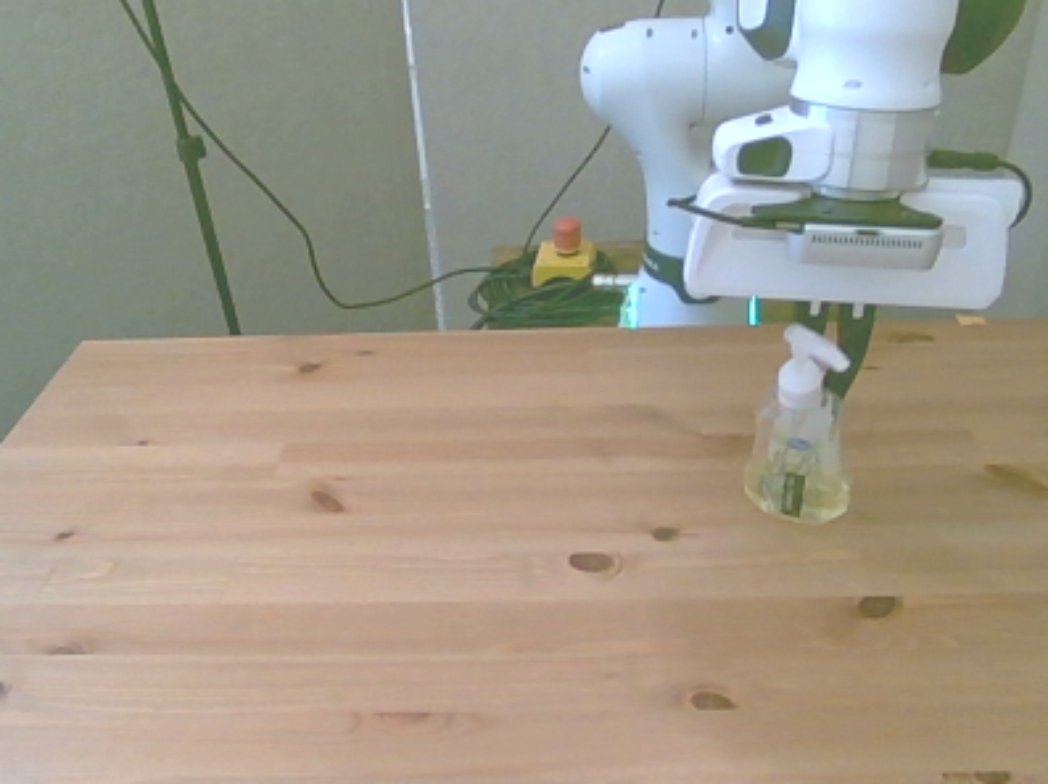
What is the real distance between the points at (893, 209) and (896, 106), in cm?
6.9
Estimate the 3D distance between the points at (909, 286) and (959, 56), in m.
0.155
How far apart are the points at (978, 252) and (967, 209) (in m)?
0.028
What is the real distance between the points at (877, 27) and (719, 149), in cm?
10.8
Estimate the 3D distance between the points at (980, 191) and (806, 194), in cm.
10.2
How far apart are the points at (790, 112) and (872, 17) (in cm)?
7.3
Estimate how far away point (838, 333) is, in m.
0.679
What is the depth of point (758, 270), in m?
0.659
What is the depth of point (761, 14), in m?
0.634
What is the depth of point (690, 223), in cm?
64.8
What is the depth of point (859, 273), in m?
0.652
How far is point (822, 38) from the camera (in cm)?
58.5
